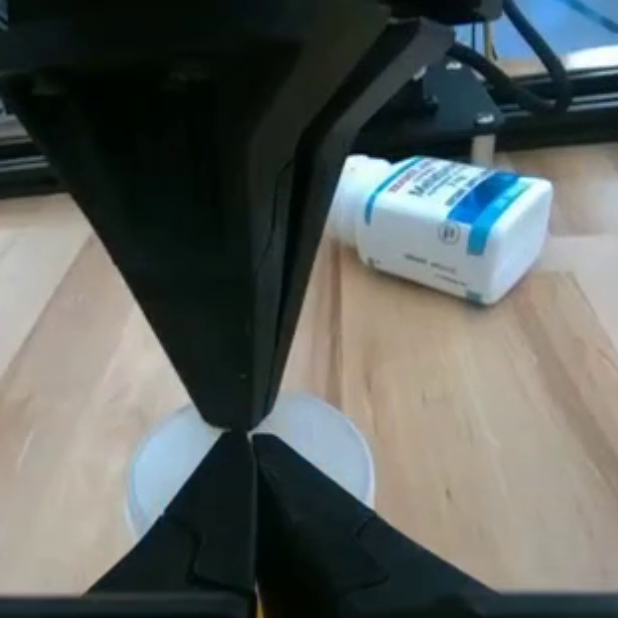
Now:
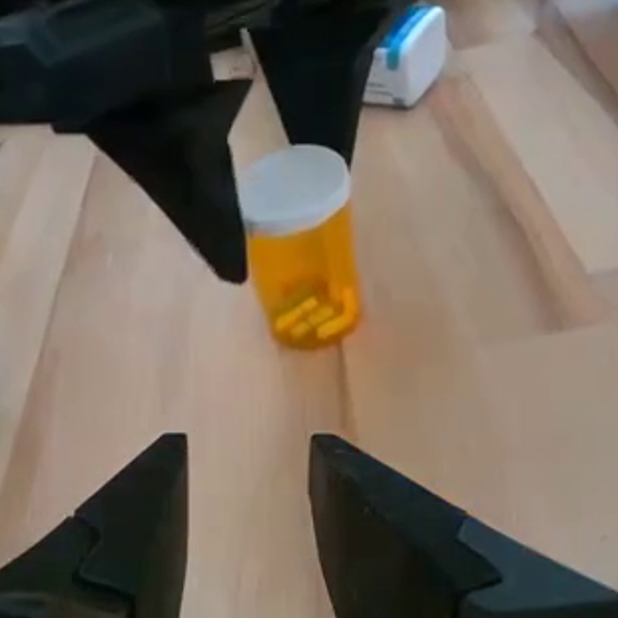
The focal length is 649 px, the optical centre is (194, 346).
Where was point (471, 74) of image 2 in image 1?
[575, 274]
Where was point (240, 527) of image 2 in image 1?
out of view
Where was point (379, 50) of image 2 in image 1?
[457, 224]
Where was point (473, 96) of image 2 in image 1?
[577, 306]
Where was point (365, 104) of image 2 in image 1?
[422, 284]
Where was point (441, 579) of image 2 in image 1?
on the gripper
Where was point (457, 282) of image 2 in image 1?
out of view
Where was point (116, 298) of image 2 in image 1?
[8, 521]
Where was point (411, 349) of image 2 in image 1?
out of view
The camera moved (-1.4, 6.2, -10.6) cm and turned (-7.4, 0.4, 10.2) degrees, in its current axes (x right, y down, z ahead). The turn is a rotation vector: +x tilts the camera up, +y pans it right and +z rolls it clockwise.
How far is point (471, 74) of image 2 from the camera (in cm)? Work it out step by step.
Match in image 1: (575, 274)
Lens distortion: small
Without the rotation = (575, 274) rotated by (7.4, -0.4, -10.2) degrees = (553, 120)
Disparity in x = 553 - 471 = 82 px
Pixels from centre = 553 - 194 = 359 px
Depth = (focal length · move right - pixels from centre · move ahead) / disparity = (649 · (-1.4) - 359 · (-10.6)) / 82 = (-908.6 - (-3805.4)) / 82 = 2896.8 / 82 = 35.3 cm
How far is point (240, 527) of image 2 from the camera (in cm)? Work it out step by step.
Match in image 1: out of view, so can't triangulate
Depth by eye ≈ 21.3 cm
